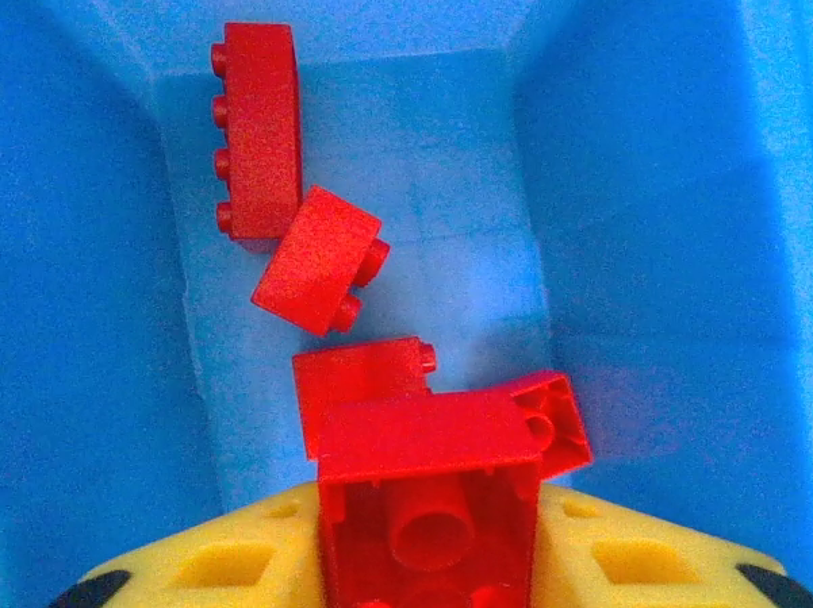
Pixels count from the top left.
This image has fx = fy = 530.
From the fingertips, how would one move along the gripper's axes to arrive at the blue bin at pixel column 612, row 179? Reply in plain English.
5.0 centimetres to the right, 4.2 centimetres up and 7.8 centimetres forward to get there.
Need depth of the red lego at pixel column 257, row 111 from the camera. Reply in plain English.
The camera is 15.4 centimetres from the red lego at pixel column 257, row 111.
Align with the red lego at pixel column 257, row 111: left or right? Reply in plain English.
left
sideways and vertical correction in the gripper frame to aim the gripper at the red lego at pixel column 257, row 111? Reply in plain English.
The sideways and vertical offset from the gripper's axis to the red lego at pixel column 257, row 111 is 4.9 centimetres to the left and 5.7 centimetres up.
